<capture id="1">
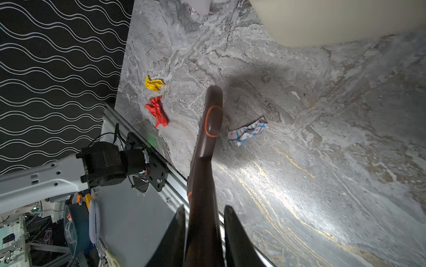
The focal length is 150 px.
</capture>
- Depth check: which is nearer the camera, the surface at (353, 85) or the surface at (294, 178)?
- Pretty sure it's the surface at (353, 85).
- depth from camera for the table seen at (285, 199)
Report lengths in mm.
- I'd estimate 231mm.
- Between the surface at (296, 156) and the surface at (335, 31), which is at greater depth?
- The surface at (296, 156) is the more distant one.
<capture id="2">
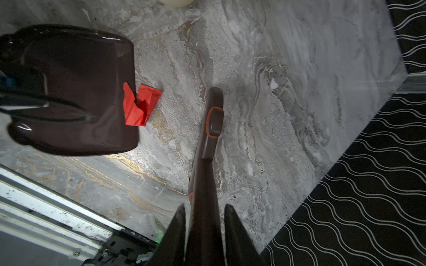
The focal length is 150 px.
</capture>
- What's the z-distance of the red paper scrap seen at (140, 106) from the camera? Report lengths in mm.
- It's about 248mm away.
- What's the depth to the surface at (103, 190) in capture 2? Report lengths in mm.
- Roughly 267mm.
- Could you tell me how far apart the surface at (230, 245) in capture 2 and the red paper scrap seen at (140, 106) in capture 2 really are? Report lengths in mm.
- 235mm
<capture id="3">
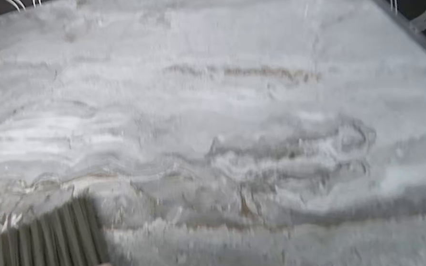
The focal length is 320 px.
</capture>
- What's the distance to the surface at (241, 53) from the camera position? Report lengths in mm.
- It's roughly 300mm from the lens.
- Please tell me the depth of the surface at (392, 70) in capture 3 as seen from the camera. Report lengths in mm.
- That's 278mm.
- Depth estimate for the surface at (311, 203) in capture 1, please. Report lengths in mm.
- The surface at (311, 203) in capture 1 sits about 213mm away.
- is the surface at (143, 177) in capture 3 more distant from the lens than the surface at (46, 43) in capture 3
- Nope
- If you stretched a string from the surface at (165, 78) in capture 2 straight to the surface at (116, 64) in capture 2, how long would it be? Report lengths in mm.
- I'd say 73mm.
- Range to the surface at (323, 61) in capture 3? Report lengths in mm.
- 288mm or so.
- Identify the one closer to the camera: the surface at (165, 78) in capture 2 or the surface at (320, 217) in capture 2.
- It's the surface at (165, 78) in capture 2.
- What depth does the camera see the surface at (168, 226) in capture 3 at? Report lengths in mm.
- 198mm or so.
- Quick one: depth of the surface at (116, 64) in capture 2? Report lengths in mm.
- Roughly 230mm from the viewpoint.
